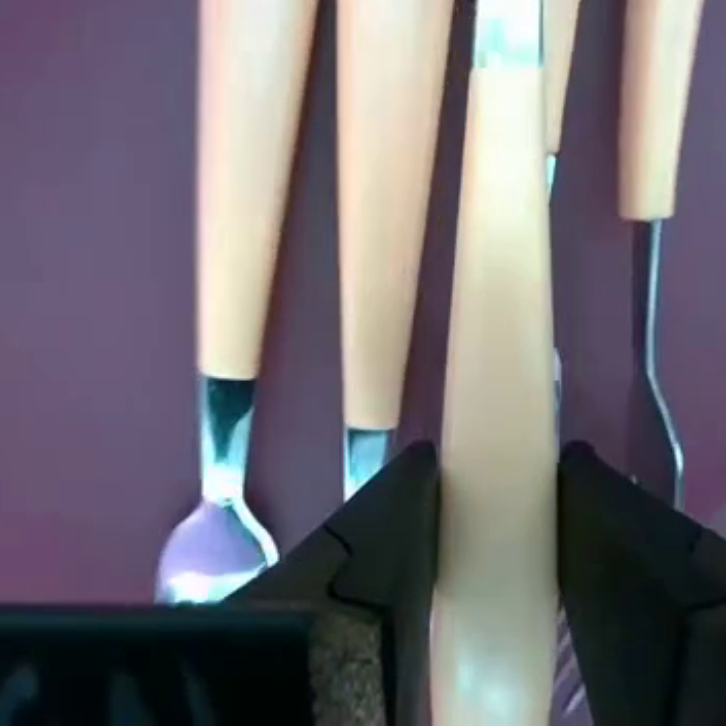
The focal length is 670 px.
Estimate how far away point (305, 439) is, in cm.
13.5
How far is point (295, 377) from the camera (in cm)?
13.0
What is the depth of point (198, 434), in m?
0.137
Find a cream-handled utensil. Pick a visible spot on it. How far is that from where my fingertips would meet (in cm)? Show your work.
Where the fingertips would meet: at (492, 473), depth ≈ 10.9 cm
Cream-handled utensil: at (498, 356), depth ≈ 9.3 cm
Forward = object depth − fingertip depth = 9.3 − 10.9 = -1.6 cm
Right of the fingertips ≈ -0.1 cm
Down from the fingertips ≈ -1.9 cm
Distance = √(forward² + right² + down²) = √((-1.6)² + (-0.1)² + (-1.9)²) = 2.5 cm
